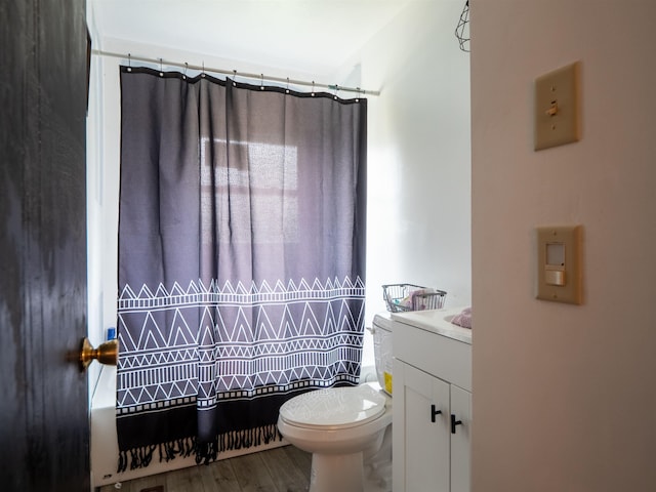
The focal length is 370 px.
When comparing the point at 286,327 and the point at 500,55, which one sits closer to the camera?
the point at 500,55

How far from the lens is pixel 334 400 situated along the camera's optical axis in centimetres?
170

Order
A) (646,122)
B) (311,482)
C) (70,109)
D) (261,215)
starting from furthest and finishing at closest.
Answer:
(261,215) > (311,482) > (70,109) > (646,122)

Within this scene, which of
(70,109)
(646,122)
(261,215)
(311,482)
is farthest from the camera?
(261,215)

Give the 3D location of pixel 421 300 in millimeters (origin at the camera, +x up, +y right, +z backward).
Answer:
(-243, 416, -1653)

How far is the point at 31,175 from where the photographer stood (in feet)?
1.41

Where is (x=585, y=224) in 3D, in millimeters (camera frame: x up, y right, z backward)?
(31, 376, -543)

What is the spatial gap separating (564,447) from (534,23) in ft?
2.24

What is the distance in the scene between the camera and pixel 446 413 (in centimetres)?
111

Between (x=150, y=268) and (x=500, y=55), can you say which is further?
(x=150, y=268)

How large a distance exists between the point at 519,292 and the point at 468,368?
1.52 ft

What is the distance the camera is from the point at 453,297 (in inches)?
67.1

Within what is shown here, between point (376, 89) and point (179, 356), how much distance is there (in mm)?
1916

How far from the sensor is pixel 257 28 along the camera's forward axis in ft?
7.20

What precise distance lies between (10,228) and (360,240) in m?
1.99

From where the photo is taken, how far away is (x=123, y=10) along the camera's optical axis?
6.65 ft

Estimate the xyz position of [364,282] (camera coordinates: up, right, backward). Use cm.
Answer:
(-23, 23, -231)

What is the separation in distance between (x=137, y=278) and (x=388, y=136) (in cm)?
158

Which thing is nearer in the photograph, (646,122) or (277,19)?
(646,122)

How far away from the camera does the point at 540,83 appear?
0.60m

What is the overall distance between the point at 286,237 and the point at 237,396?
3.04ft

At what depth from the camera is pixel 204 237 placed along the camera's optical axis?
76.8 inches

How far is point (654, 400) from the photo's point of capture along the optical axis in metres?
0.47
